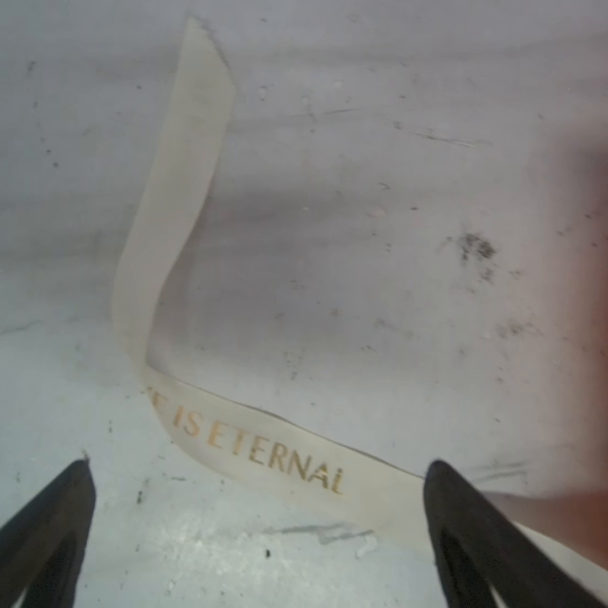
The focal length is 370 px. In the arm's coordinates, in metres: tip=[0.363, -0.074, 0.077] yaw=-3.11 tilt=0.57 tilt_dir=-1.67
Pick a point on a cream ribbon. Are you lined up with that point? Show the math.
Cream ribbon: at (241, 440)
Where the gripper would land: (248, 420)
Offset right in the picture: about -0.003 m
Offset up in the picture: about -0.008 m
Picture right, in the arm's axes = (cos(yaw), sin(yaw)) = (cos(-3.11), sin(-3.11)) = (-1.000, -0.032)
Picture up, in the arm's axes = (-sin(yaw), cos(yaw)) = (0.032, -1.000)
Move = offset right * picture right + offset up * picture up = -0.003 * (-1.000, -0.032) + (-0.008) * (0.032, -1.000) = (0.003, 0.008) m
Goal = tip + move = (0.363, -0.074) + (0.003, 0.008) = (0.366, -0.066) m
Length of the move = sqrt(0.003^2 + 0.008^2) = 0.009 m
Lined up (within 0.02 m)? 0.009 < 0.02, so yes
